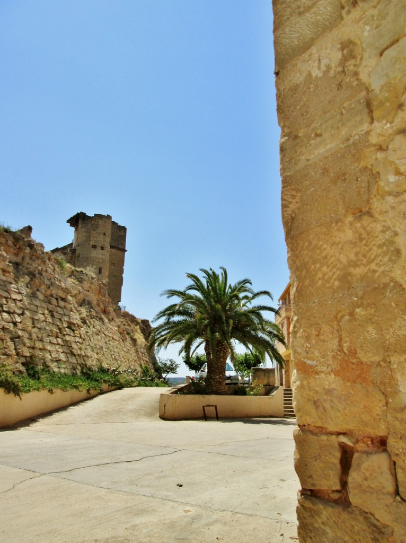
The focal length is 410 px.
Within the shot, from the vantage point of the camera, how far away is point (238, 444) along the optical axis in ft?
21.0

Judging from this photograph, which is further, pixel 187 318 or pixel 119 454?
pixel 187 318

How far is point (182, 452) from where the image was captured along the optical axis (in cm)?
541

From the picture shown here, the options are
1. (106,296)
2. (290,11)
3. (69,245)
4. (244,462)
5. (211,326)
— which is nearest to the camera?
(290,11)

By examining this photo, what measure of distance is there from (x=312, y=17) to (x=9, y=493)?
13.3 ft

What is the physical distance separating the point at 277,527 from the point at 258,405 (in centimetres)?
1122

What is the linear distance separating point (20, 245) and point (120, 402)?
21.6ft

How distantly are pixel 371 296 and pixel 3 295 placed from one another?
12603 mm

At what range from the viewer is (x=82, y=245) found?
1154 inches

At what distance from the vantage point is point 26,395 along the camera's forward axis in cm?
991

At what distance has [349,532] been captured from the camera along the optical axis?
5.29 feet

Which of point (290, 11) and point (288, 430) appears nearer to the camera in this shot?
point (290, 11)

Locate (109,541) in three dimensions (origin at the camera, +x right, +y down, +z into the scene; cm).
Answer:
(-54, 157, 237)

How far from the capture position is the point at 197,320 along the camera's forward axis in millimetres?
13219

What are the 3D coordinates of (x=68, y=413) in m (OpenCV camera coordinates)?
(-3.56, 3.75, 10.77)

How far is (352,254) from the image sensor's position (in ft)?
5.89

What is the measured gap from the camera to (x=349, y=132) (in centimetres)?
192

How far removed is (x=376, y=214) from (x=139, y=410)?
1169cm

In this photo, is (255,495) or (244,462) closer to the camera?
(255,495)

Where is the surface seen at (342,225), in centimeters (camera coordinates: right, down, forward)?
(64, -21, 187)

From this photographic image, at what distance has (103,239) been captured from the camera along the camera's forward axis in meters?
29.6

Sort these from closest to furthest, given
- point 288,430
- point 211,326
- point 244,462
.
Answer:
point 244,462
point 288,430
point 211,326

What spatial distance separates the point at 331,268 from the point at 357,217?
251 mm
